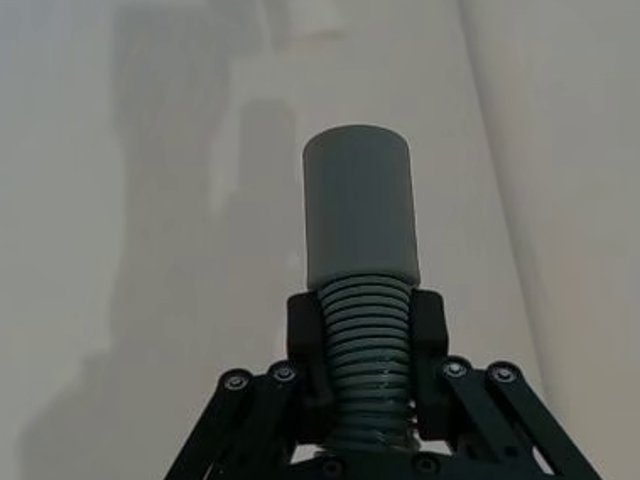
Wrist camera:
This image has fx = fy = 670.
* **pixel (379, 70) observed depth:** 13.7 inches
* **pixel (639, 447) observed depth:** 14.6 inches
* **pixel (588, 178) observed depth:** 15.2 inches
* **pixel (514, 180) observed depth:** 15.0 inches
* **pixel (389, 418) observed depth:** 5.8 inches
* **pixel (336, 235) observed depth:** 6.4 inches
